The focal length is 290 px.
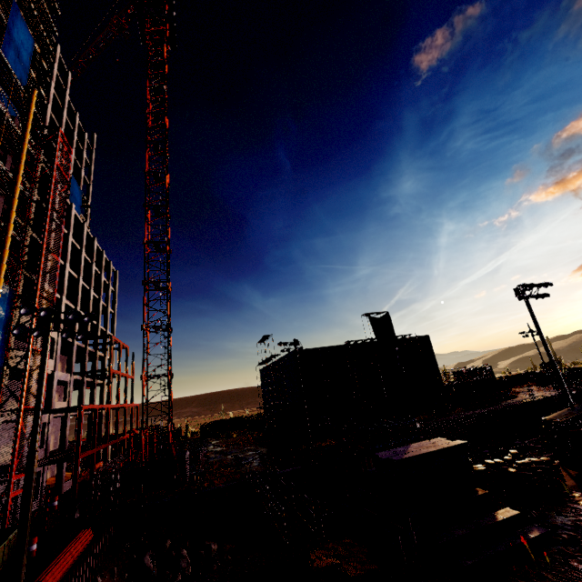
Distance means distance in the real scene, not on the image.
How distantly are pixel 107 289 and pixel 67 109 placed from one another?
30.7m

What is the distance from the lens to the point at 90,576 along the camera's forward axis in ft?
52.0

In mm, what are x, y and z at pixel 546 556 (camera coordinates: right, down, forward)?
(8238, 8561, 9398)

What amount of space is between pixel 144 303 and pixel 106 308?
853 inches

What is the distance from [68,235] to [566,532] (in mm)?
45984

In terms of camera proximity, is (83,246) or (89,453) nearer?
(89,453)

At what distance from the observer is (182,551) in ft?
62.0

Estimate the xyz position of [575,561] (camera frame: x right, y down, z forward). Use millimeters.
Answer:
(9232, 8788, 9453)

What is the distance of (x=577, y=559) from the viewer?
952 centimetres

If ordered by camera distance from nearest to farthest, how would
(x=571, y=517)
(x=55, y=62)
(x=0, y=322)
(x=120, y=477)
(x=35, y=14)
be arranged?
(x=571, y=517) < (x=0, y=322) < (x=120, y=477) < (x=35, y=14) < (x=55, y=62)

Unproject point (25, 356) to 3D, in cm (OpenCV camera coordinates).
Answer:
(-1821, 451, 1992)

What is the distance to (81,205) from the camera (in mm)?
47844

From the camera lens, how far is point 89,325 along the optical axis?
38906 millimetres

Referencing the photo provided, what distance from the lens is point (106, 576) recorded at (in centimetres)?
1681

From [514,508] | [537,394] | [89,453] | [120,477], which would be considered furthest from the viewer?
[537,394]

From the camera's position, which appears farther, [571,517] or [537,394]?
[537,394]

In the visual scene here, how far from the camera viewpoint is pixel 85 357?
3725 cm

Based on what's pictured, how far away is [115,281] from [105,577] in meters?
45.7

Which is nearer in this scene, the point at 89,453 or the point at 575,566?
the point at 575,566

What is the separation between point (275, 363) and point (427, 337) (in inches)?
1018

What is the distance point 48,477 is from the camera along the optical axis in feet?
115

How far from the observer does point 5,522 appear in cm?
1694

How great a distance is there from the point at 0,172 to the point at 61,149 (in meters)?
9.72
